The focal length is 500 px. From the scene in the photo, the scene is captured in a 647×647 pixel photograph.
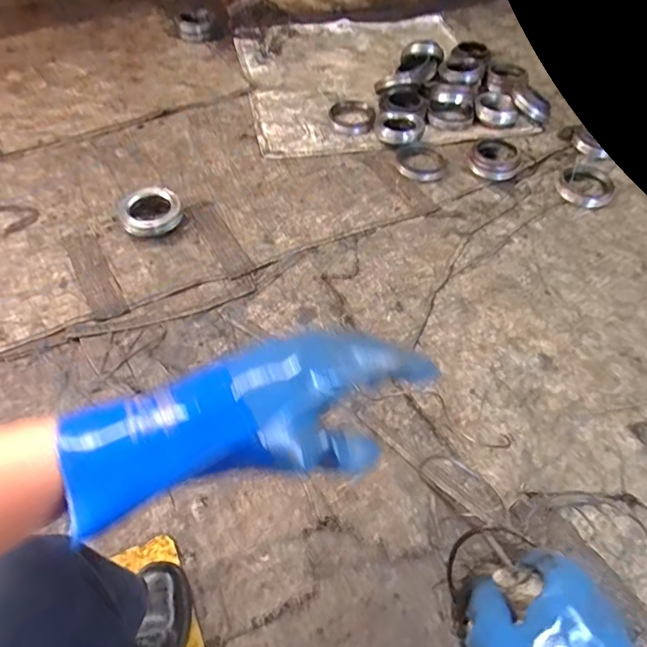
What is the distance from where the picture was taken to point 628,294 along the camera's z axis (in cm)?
120.2

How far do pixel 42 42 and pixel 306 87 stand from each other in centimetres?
90.2

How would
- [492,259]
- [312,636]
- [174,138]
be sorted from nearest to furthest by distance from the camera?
[312,636] → [492,259] → [174,138]

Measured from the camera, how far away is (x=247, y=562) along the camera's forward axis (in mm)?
808

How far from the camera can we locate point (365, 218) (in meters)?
1.329

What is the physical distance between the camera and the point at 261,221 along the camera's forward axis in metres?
1.278

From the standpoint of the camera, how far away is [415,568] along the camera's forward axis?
2.615 ft

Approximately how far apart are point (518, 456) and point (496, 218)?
0.687m

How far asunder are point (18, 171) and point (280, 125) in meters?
0.749

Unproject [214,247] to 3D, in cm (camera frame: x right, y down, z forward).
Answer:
(-26.6, -18.6, 121.2)

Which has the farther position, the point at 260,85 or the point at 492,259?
the point at 260,85

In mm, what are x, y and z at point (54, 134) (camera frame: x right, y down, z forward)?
(-802, -563, 1479)

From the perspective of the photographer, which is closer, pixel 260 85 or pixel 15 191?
pixel 15 191

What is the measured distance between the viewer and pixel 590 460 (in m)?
0.935

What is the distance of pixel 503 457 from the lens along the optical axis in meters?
0.928

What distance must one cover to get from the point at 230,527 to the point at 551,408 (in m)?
0.660

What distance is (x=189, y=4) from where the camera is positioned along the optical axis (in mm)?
2124

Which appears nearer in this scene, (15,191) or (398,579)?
(398,579)

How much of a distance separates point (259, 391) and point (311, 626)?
1.983 ft

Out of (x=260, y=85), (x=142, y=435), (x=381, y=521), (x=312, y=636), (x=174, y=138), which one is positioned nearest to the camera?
(x=142, y=435)

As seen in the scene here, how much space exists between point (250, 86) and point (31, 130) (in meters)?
0.701

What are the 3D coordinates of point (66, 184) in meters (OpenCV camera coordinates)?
(-0.675, -0.366, 1.303)

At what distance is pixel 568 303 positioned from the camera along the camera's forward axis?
1.177m
